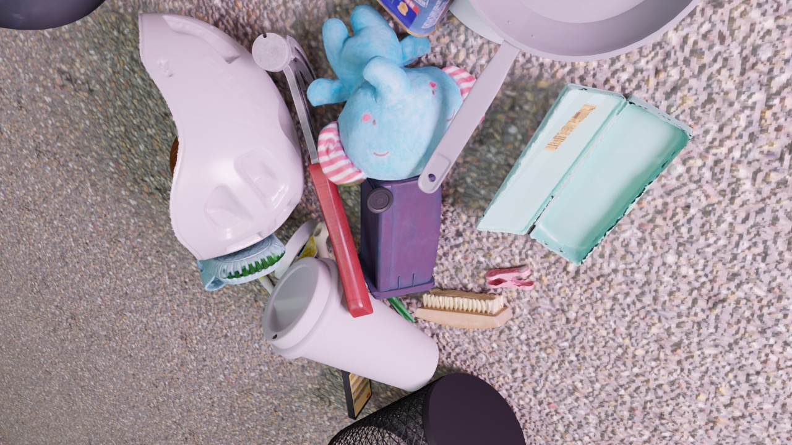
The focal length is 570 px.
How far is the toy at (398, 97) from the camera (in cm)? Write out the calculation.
Opposite edges: (422, 37), (337, 185)
True size parallel to the image plane ≈ 16.8 cm
Apparent size = sqrt((422 - 337)^2 + (185 - 37)^2) = 171 px
Distance from the camera = focal length * true size / apparent size = 570 * 16.8 / 171 = 56.0 cm
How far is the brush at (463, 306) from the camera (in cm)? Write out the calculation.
Opposite edges: (418, 308), (511, 317)
True size parallel to the image plane ≈ 11.9 cm
Apparent size = sqrt((511 - 418)^2 + (317 - 308)^2) = 93 px
Distance from the camera = focal length * true size / apparent size = 570 * 11.9 / 93 = 72.9 cm
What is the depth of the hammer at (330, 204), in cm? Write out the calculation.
Opposite edges: (268, 33), (372, 312)
True size parallel to the image plane ≈ 33.1 cm
Apparent size = sqrt((372 - 268)^2 + (312 - 33)^2) = 298 px
Distance from the camera = focal length * true size / apparent size = 570 * 33.1 / 298 = 63.3 cm
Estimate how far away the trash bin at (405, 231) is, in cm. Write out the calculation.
Opposite edges: (403, 180), (400, 296)
True size parallel to the image plane ≈ 13.6 cm
Apparent size = sqrt((403 - 400)^2 + (296 - 180)^2) = 116 px
Distance from the camera = focal length * true size / apparent size = 570 * 13.6 / 116 = 66.8 cm
